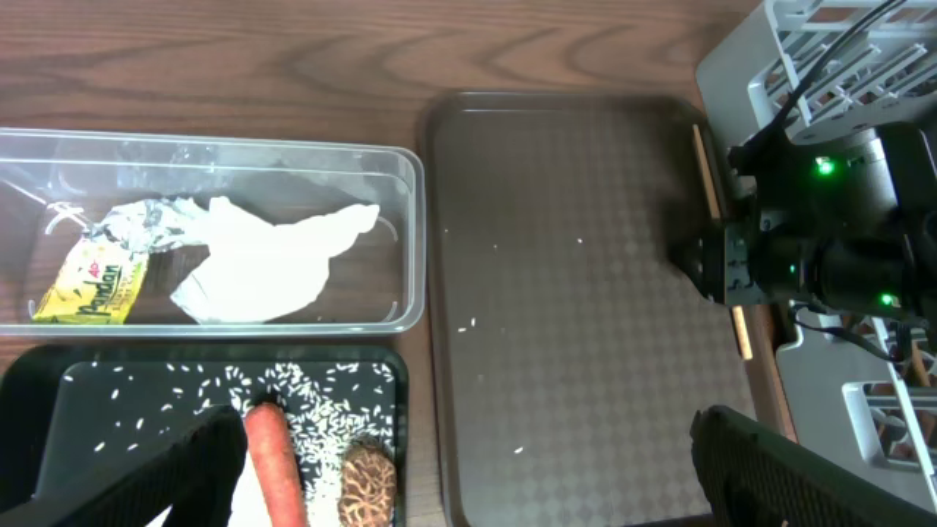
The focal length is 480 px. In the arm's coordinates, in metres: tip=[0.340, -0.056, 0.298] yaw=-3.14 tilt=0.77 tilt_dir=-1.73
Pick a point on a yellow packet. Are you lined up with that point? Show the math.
Yellow packet: pixel (90, 299)
Spot straight below the gripper: (409, 417)
Gap right in the picture ≈ -0.225 m
Gap up in the picture ≈ 0.074 m
Picture right, in the arm's axes = (cos(yaw), sin(yaw)) = (cos(-3.14), sin(-3.14)) = (-1.000, -0.002)
Picture up, in the arm's axes = (-sin(yaw), cos(yaw)) = (0.002, -1.000)
Move = gap right * picture right + gap up * picture up = -0.225 * (-1.000, -0.002) + 0.074 * (0.002, -1.000) = (0.225, -0.074) m
New position = tip + move = (0.340, -0.056) + (0.225, -0.074) = (0.565, -0.130) m
Length of the move = sqrt(0.225^2 + (-0.074)^2) = 0.237 m
Lined up (within 0.02 m)? 0.237 >= 0.02, so no
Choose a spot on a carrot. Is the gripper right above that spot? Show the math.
Carrot: pixel (265, 422)
Spot straight below the gripper: (409, 417)
Gap right in the picture ≈ -0.103 m
Gap up in the picture ≈ -0.005 m
Picture right, in the arm's axes = (cos(yaw), sin(yaw)) = (cos(-3.14), sin(-3.14)) = (-1.000, -0.002)
Picture up, in the arm's axes = (-sin(yaw), cos(yaw)) = (0.002, -1.000)
Move = gap right * picture right + gap up * picture up = -0.103 * (-1.000, -0.002) + (-0.005) * (0.002, -1.000) = (0.103, 0.005) m
New position = tip + move = (0.340, -0.056) + (0.103, 0.005) = (0.443, -0.051) m
Length of the move = sqrt(0.103^2 + 0.005^2) = 0.103 m
Lined up (within 0.02 m)? 0.103 >= 0.02, so no
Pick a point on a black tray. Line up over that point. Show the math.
Black tray: pixel (90, 397)
Spot straight below the gripper: (409, 417)
Gap right in the picture ≈ -0.238 m
Gap up in the picture ≈ 0.010 m
Picture right, in the arm's axes = (cos(yaw), sin(yaw)) = (cos(-3.14), sin(-3.14)) = (-1.000, -0.002)
Picture up, in the arm's axes = (-sin(yaw), cos(yaw)) = (0.002, -1.000)
Move = gap right * picture right + gap up * picture up = -0.238 * (-1.000, -0.002) + 0.010 * (0.002, -1.000) = (0.238, -0.010) m
New position = tip + move = (0.340, -0.056) + (0.238, -0.010) = (0.578, -0.066) m
Length of the move = sqrt(0.238^2 + (-0.010)^2) = 0.238 m
Already lined up (within 0.02 m)? 0.238 >= 0.02, so no
